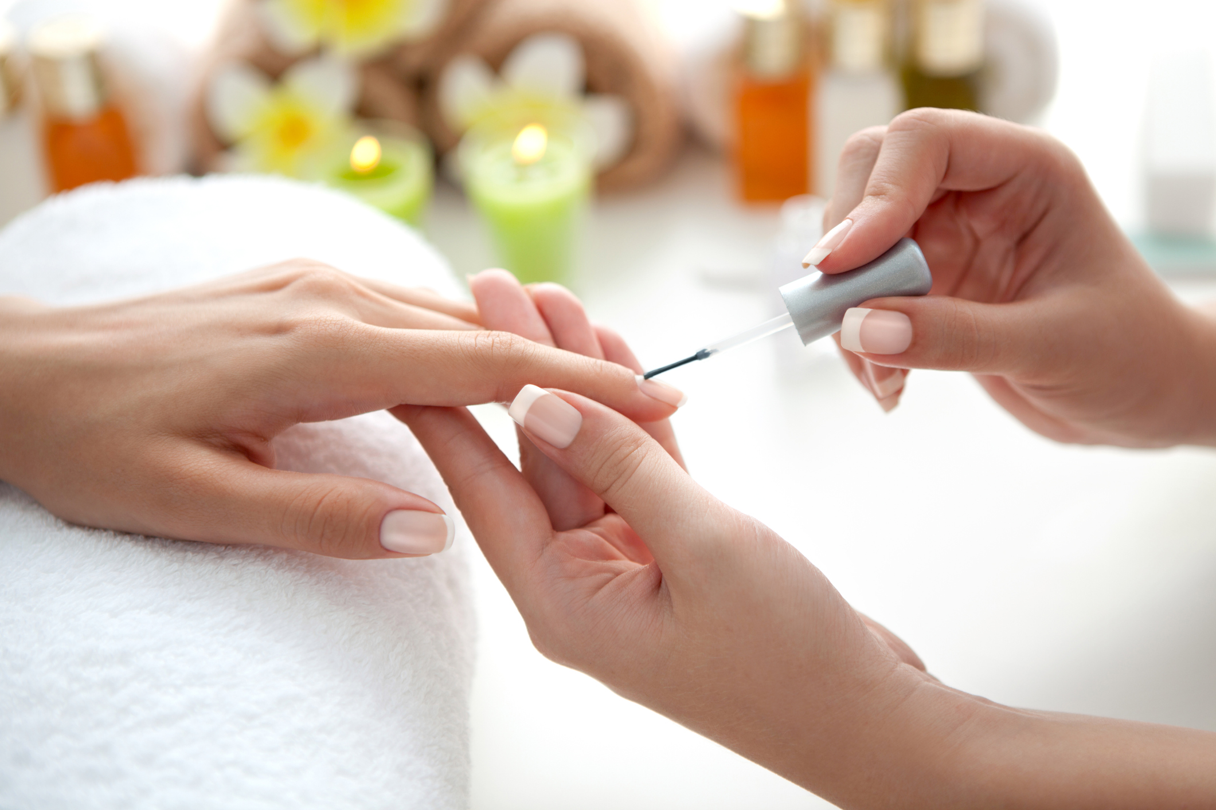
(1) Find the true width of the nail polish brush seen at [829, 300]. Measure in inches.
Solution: 0.5 inches, roughly.
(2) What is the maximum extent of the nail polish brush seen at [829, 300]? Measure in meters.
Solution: 0.064 meters, roughly.
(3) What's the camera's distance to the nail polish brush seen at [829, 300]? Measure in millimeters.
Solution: The depth is 345 millimeters.
